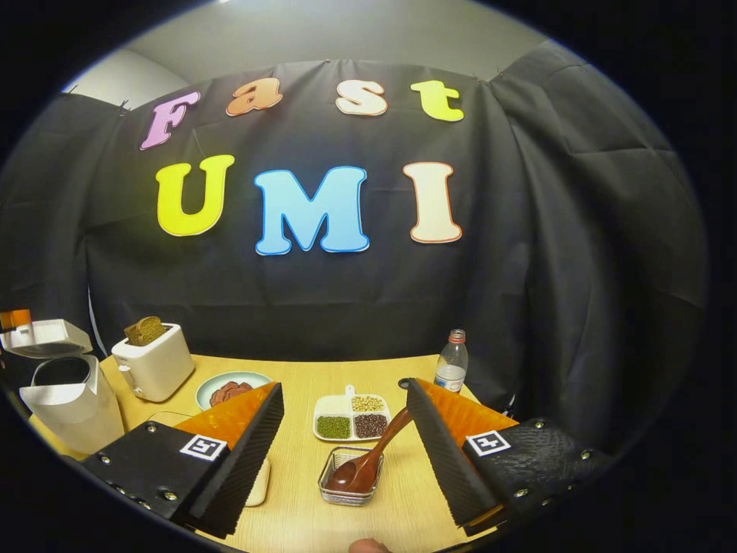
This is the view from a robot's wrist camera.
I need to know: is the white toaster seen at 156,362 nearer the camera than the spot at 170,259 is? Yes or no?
Yes.
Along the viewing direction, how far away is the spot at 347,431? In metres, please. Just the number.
0.371
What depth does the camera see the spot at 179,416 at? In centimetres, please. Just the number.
33.6
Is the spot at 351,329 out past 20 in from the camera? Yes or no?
Yes.
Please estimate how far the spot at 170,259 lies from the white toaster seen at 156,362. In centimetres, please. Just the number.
43.1
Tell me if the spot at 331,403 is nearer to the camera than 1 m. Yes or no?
Yes.
